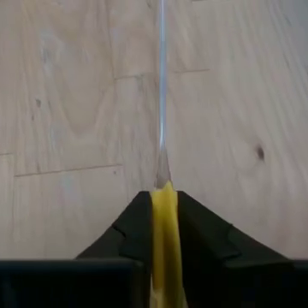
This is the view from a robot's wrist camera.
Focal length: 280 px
Can you tell me which is farther away, the spot at pixel (251,108) or the spot at pixel (143,243)?

spot at pixel (251,108)

Is the spot at pixel (58,48) out past 90 millimeters from the camera?

yes

In this image, is the spot at pixel (281,110) over 50 millimeters away from the camera?

yes

Guess how far the spot at pixel (127,168) is from the lens. Report lengths in millimetres. A rough figure will do. Leave out the unit.

107

Can you tell how far the spot at pixel (85,201) is from the camera (millimetres)? A rough figure will do. Leave out the unit.

102

Need depth of the spot at pixel (174,204) from the camera. Report lengths in millimetres. A rough figure will do. Leave out the unit.

96

